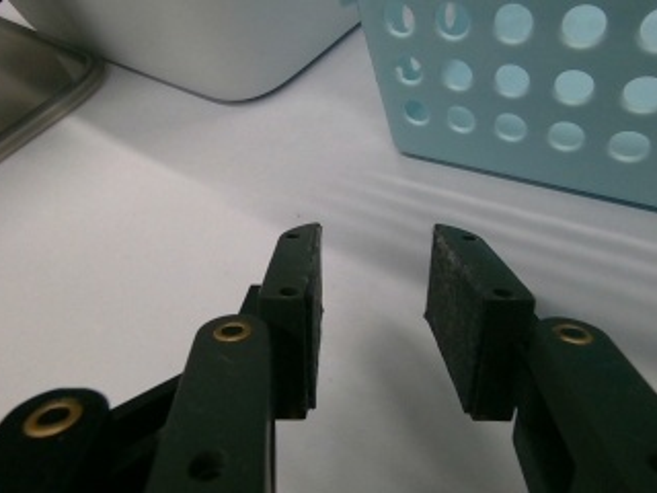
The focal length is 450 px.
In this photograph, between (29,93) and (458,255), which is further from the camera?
(29,93)

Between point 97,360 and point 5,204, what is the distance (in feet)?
0.416

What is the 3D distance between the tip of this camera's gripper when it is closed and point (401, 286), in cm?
2.1

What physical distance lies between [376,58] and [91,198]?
14.4cm

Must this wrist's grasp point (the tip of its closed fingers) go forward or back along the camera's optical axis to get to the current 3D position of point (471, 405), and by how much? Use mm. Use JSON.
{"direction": "back", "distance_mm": 36}

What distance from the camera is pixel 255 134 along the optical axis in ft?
0.647

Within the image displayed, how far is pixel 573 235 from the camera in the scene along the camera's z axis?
12.4cm

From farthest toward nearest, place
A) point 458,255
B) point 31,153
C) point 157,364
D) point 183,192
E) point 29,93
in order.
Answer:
point 29,93 > point 31,153 > point 183,192 > point 157,364 > point 458,255

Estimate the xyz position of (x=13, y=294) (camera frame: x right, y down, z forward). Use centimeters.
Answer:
(-12.4, 1.9, 17.8)

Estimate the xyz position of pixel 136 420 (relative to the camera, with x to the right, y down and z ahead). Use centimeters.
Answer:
(-2.7, 2.5, 6.4)

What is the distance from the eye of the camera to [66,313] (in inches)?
6.40

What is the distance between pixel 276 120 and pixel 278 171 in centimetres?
3.5

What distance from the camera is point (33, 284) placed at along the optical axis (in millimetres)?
178

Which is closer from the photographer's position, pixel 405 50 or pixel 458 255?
pixel 458 255

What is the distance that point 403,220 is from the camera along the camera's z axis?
0.475ft

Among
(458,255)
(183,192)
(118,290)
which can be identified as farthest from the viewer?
(183,192)

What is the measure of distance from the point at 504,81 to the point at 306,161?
0.083 meters

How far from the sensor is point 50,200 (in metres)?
0.212

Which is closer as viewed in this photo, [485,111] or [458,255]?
[458,255]

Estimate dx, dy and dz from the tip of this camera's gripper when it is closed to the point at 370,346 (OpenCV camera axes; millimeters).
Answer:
(0, 21, 10)

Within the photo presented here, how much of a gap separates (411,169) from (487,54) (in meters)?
0.052

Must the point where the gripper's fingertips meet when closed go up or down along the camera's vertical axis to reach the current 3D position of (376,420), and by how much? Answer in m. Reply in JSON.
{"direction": "down", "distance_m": 0.036}

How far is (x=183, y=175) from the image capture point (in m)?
0.194

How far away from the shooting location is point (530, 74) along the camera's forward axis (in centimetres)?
10.9

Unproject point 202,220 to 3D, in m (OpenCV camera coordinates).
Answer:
(-0.048, -0.010, 0.173)

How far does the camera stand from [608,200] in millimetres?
127

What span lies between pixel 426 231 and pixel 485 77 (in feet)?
0.156
